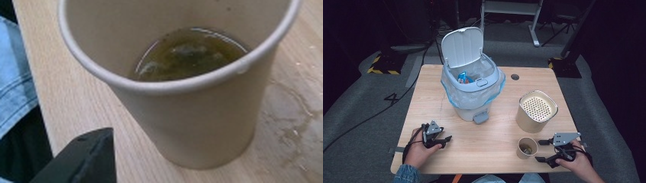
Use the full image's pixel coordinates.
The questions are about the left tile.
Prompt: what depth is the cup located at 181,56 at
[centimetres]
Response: Somewhere near 14.8 centimetres.

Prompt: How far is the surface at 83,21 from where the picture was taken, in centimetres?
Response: 11.5 centimetres, roughly.

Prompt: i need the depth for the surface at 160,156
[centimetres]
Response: It's roughly 16.0 centimetres from the lens.

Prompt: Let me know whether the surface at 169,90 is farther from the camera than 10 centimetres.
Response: No

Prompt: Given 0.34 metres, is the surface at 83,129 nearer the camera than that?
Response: Yes

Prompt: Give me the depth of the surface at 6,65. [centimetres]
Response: Roughly 28.3 centimetres from the viewpoint.

